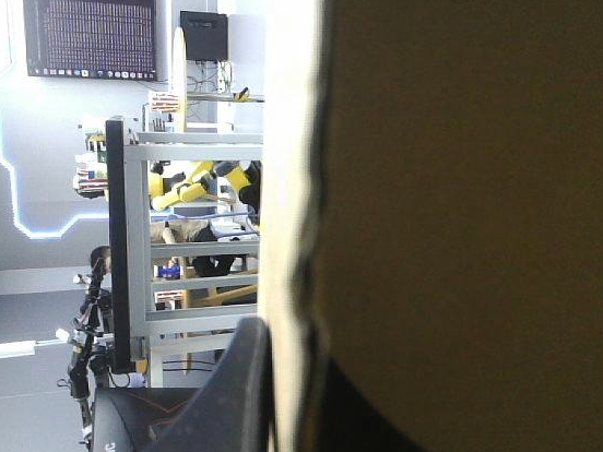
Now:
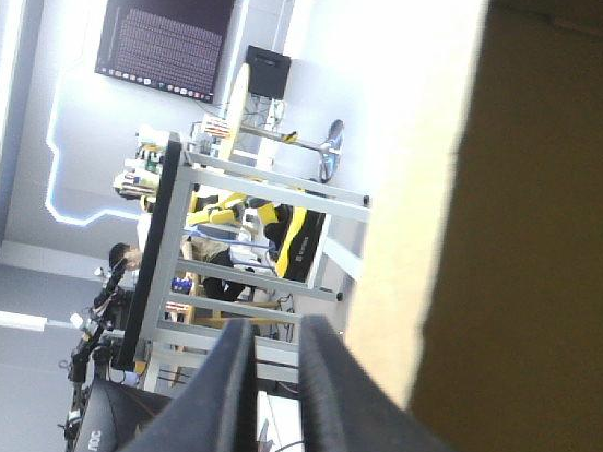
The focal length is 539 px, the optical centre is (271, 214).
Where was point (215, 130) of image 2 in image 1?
[163, 104]
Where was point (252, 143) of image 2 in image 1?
[209, 113]
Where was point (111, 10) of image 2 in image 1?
[29, 6]
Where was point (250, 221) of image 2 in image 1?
[225, 191]
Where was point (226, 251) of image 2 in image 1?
[207, 227]
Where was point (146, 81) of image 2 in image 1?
[84, 73]
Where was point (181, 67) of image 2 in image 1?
[117, 49]
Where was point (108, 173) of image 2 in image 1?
[67, 176]
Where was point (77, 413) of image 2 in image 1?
[89, 428]
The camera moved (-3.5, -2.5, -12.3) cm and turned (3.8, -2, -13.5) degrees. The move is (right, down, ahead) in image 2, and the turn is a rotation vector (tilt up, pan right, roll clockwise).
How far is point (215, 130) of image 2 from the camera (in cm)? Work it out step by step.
Match in image 1: (163, 104)
Lens distortion: small
Without the rotation = (163, 104) rotated by (-3.8, 2, 13.5) degrees = (207, 121)
Disparity in y = 121 - 130 = -9 px, too small to triangulate
Estimated depth ≈ 409.4 cm
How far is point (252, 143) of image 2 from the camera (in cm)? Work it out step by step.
Match in image 1: (209, 113)
Lens distortion: small
Without the rotation = (209, 113) rotated by (-3.8, 2, 13.5) degrees = (249, 140)
Disparity in x = 249 - 252 = -3 px, too small to triangulate
Estimated depth ≈ 625.2 cm
